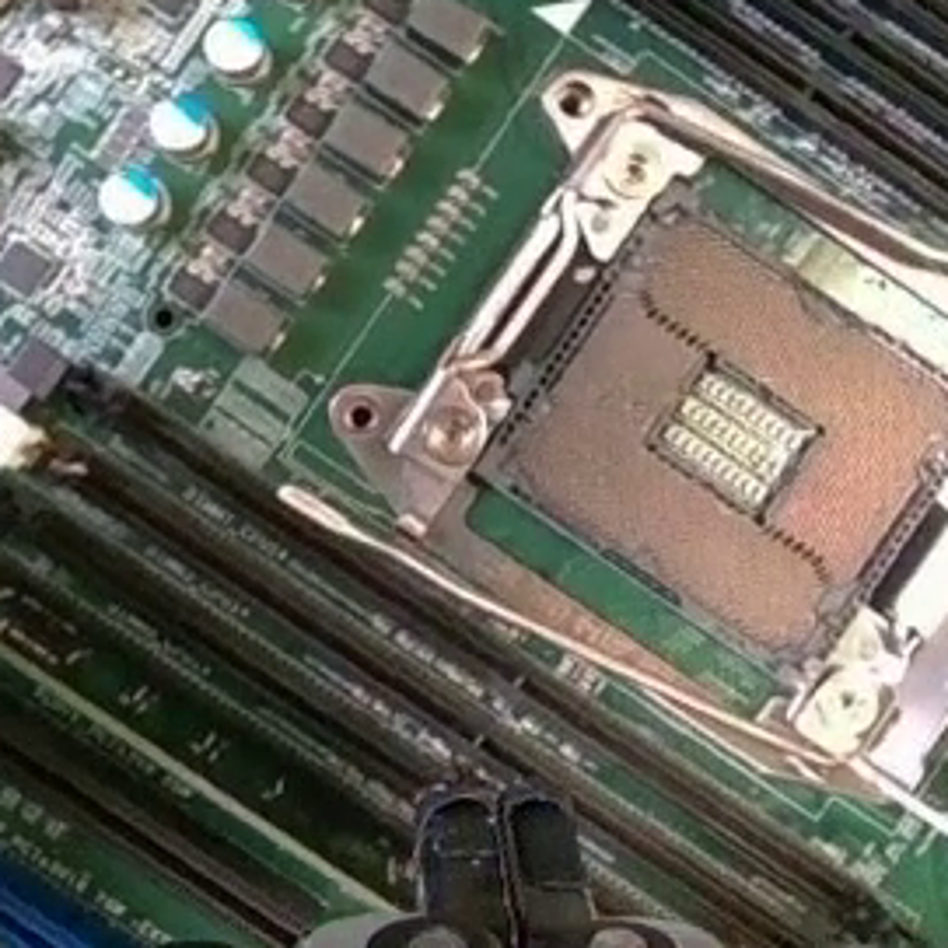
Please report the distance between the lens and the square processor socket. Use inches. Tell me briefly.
About 8.0 inches from the camera.

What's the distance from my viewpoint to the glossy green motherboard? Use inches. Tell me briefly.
Depth: 8.0 inches.

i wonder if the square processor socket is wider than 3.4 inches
No.

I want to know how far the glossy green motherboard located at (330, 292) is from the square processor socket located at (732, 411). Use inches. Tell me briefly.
About 2.4 inches, straight-line.

